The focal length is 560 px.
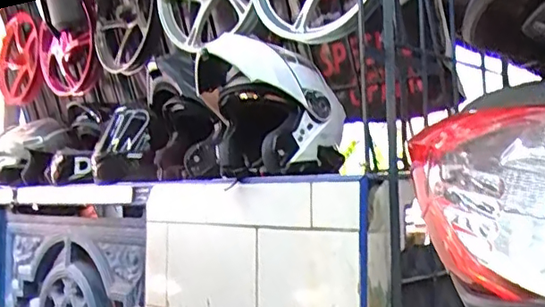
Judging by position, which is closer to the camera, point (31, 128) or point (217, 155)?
point (217, 155)

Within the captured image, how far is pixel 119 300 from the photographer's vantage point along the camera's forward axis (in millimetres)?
1573

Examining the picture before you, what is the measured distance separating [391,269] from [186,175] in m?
0.56

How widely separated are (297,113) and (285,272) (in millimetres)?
305

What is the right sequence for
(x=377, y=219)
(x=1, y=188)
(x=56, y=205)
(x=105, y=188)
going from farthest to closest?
(x=1, y=188), (x=56, y=205), (x=105, y=188), (x=377, y=219)

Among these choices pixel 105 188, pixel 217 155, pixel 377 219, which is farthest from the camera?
pixel 105 188

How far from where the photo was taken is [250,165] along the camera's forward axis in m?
1.15

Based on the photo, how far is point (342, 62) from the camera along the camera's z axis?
129.6 centimetres

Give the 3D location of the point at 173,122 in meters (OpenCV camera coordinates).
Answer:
(-0.235, -0.073, 1.331)

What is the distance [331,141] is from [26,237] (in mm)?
1399

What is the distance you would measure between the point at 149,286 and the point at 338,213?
596 millimetres

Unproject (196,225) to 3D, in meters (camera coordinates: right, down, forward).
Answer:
(-0.178, 0.168, 1.305)

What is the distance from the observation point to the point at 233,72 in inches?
44.07

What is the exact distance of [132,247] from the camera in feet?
4.97

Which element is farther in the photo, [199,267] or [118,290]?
[118,290]

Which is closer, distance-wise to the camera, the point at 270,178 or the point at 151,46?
the point at 270,178

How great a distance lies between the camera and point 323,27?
124.5cm

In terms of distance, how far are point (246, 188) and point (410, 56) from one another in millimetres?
413

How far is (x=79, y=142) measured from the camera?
1893mm

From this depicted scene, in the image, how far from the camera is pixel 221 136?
121.9cm

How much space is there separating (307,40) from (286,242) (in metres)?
0.45

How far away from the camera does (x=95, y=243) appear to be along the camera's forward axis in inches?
63.88

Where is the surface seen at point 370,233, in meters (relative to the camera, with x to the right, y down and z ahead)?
(0.163, 0.133, 0.932)
